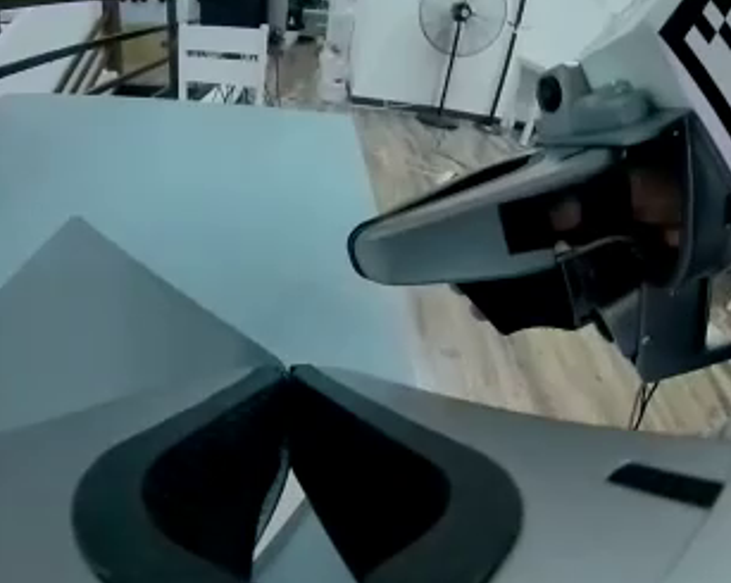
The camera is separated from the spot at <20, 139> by 33.9 cm.
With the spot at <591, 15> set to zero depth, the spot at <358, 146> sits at -215.1 cm.
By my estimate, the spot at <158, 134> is 42.8 cm from the camera.
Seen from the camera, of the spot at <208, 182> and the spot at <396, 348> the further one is the spot at <208, 182>.
